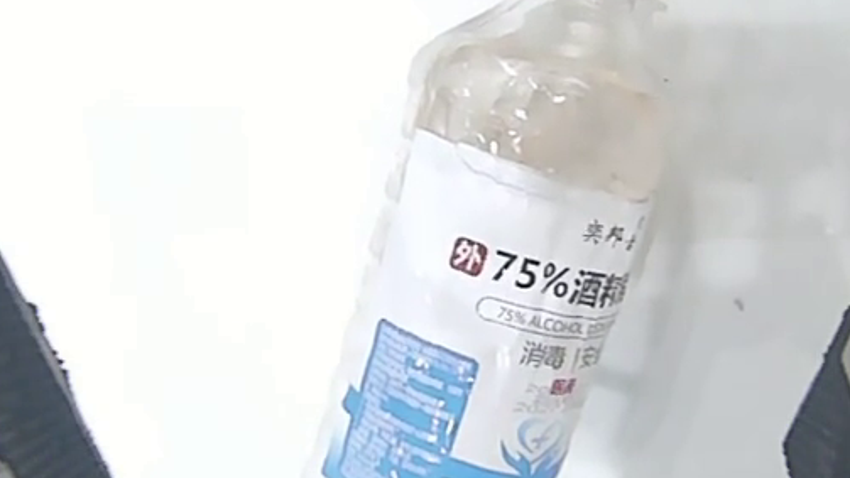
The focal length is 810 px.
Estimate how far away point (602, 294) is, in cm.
18.0
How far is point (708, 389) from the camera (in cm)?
23.7
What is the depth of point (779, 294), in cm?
22.7
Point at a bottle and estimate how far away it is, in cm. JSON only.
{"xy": [509, 233], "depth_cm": 17.0}
